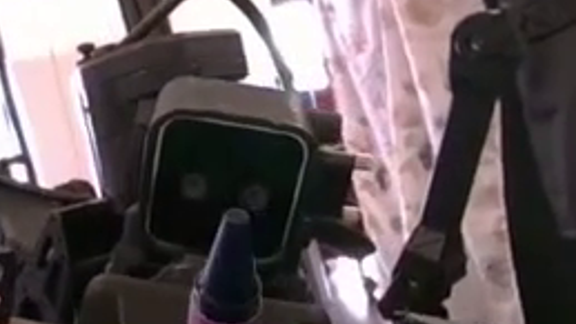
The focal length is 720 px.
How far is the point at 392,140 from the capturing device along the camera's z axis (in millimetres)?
2435

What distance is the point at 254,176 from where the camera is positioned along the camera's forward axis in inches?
8.77

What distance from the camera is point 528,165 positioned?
229.7 cm

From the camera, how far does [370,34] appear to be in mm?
2440

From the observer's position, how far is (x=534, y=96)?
6.738ft

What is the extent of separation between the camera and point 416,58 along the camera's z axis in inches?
87.46

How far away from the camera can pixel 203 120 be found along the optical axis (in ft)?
0.704

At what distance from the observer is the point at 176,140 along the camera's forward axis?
216 mm
